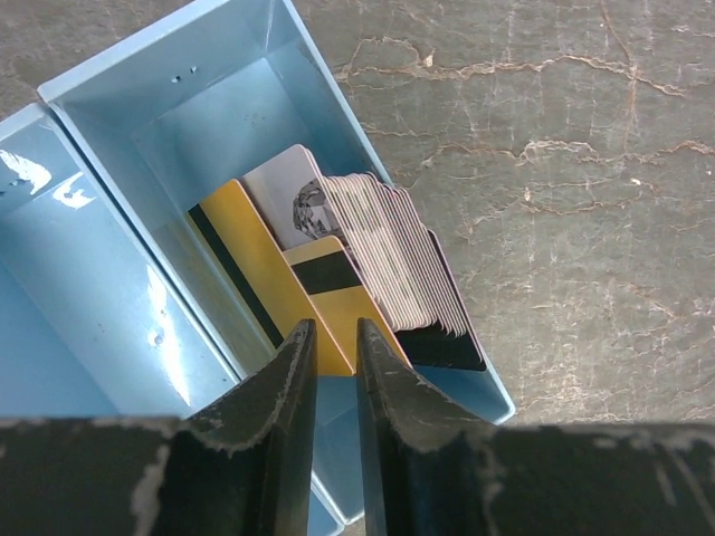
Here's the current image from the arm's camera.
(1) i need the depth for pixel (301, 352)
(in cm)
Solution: Depth: 11.3 centimeters.
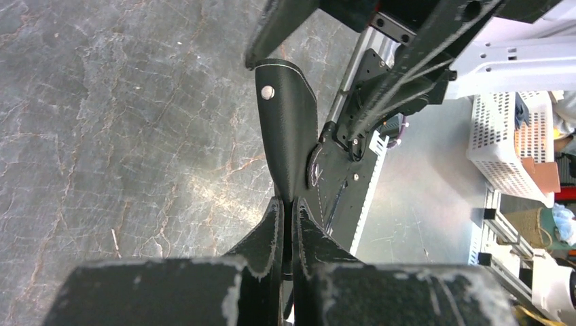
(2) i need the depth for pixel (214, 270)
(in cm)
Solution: Depth: 3.3 centimeters.
